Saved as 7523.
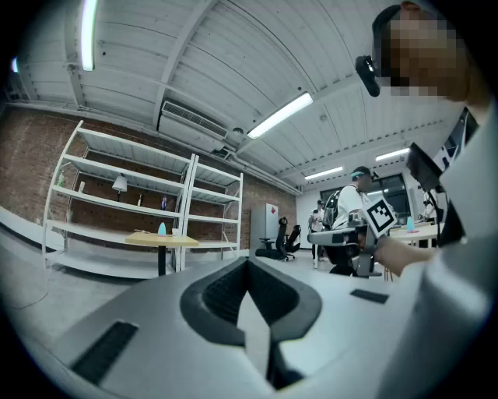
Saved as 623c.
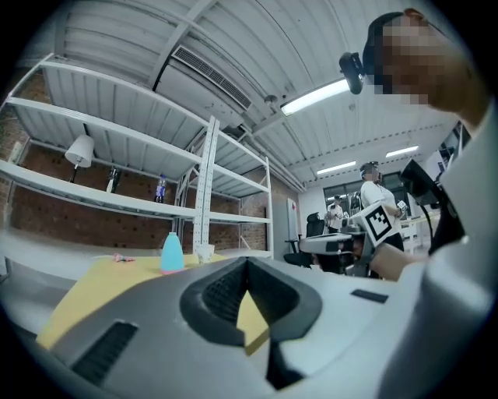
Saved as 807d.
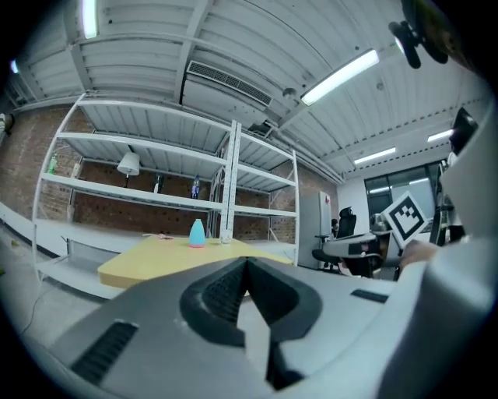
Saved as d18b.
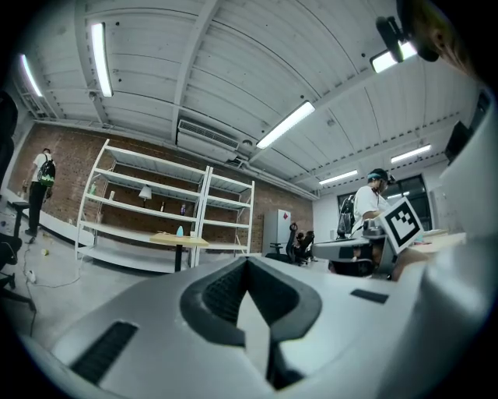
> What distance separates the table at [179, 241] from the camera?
Approx. 3.4 ft
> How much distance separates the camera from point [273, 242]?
Approx. 9.1 ft
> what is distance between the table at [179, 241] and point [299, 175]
Approx. 13.1 ft
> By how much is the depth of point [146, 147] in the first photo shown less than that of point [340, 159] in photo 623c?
6.1 ft
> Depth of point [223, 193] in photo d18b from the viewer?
Approx. 9.4 ft
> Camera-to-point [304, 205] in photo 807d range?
Approx. 7.7 ft
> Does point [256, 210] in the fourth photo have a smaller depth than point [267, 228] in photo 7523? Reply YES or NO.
NO
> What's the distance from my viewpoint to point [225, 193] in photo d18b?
Approx. 9.5 ft
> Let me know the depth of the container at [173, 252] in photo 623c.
Approx. 1.1 ft
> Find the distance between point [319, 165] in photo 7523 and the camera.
Approx. 10.2 ft
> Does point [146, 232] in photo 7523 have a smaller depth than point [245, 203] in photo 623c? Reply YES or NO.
YES
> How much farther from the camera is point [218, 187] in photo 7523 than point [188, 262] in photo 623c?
7.4 ft
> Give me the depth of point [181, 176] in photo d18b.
Approx. 7.4 ft
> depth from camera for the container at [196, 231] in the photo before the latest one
Approx. 1.8 ft
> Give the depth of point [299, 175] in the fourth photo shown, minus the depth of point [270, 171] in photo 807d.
5.6 ft
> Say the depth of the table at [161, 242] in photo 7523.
Approx. 2.5 ft
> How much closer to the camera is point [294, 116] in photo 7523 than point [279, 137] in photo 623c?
1.9 ft
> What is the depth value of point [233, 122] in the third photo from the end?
Approx. 5.6 ft
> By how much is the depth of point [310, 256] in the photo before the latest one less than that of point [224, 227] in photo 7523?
1.9 ft
